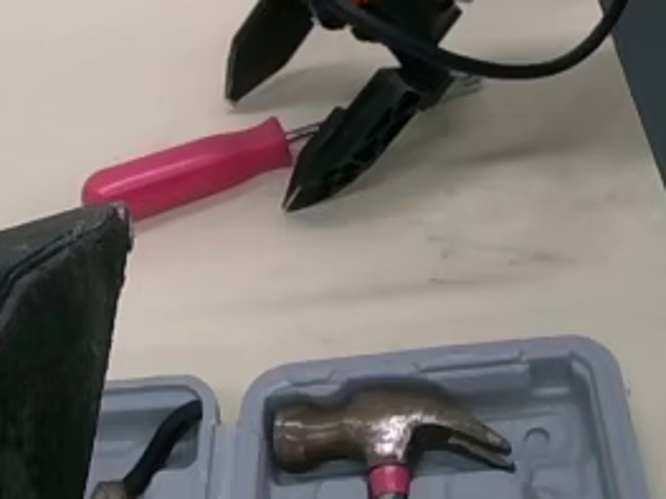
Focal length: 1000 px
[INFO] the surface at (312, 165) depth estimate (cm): 38.0
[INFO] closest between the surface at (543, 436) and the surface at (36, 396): surface at (36, 396)
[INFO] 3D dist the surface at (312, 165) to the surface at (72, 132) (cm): 13.1
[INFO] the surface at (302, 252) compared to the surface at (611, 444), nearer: surface at (611, 444)
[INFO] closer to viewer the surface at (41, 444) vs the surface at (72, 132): surface at (41, 444)
